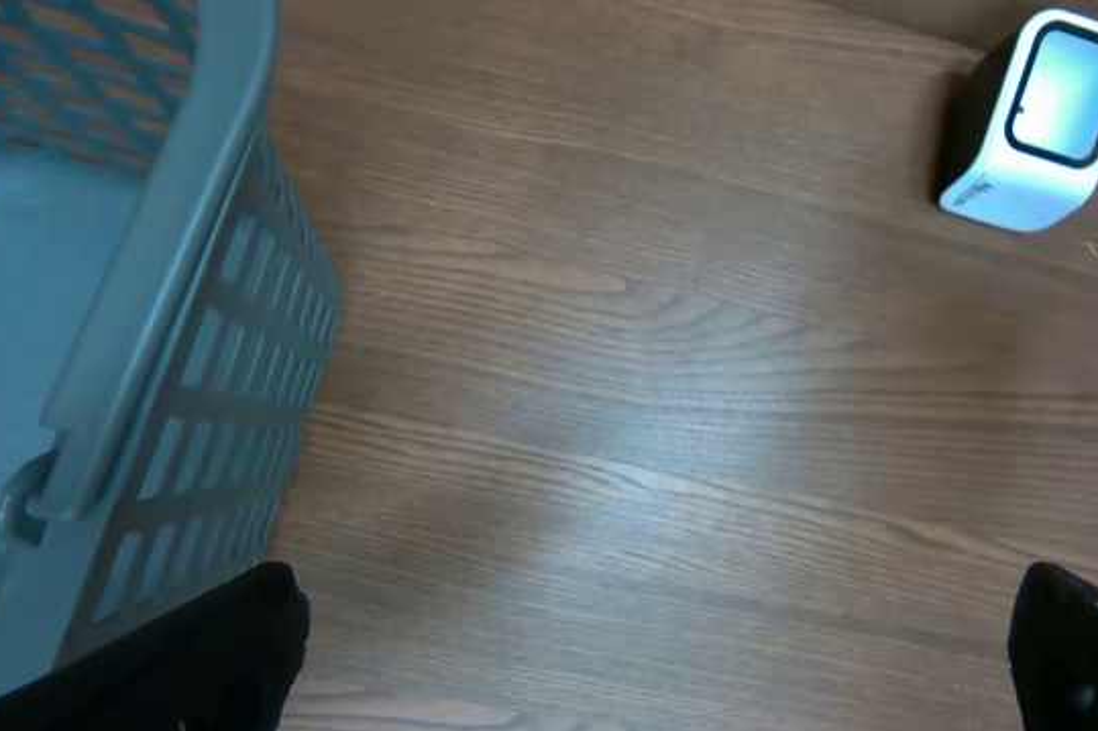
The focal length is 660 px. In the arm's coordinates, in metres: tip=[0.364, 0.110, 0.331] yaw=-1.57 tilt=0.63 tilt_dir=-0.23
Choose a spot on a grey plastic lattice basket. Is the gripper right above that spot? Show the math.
Grey plastic lattice basket: at (157, 292)
Where the gripper would land: (538, 502)
Gap right in the image ≈ -0.104 m
Gap up in the image ≈ 0.061 m
Image right, in the arm's axes = (cos(yaw), sin(yaw)) = (cos(-1.57), sin(-1.57)) = (0.001, -1.000)
Image up, in the arm's axes = (-sin(yaw), cos(yaw)) = (1.000, 0.001)
Move = gap right · image right + gap up · image up = -0.104 · (0.001, -1.000) + 0.061 · (1.000, 0.001) = (0.061, 0.104) m
New position = tip + move = (0.364, 0.110) + (0.061, 0.104) = (0.425, 0.214) m
Length of the move = √(0.061² + 0.104²) = 0.121 m
Lined up (within 0.02 m)? 0.121 ≥ 0.02, so no
